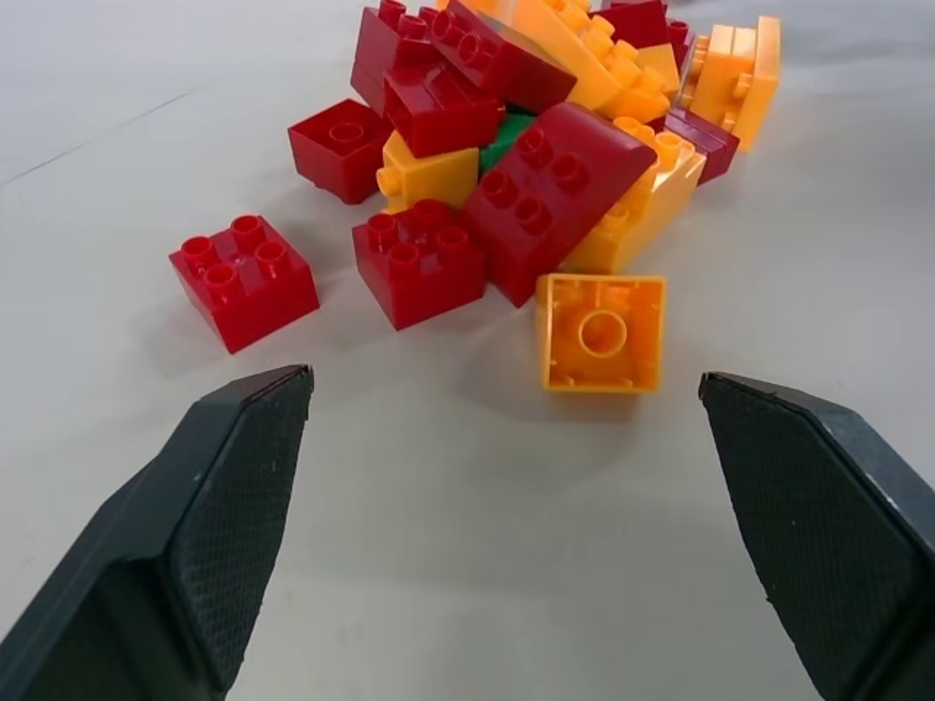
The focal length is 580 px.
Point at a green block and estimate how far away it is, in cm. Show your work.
Pixel: (503, 138)
Edge pixels: (479, 165), (522, 115)
Apparent span = √((522 − 479)² + (165 − 115)²) = 66 px
Real span ≈ 2.2 cm
Distance = focal length × real span / apparent span = 580 × 2.2 / 66 = 19.3 cm
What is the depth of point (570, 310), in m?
0.163
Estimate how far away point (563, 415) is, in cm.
15.4
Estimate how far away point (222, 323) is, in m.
0.167
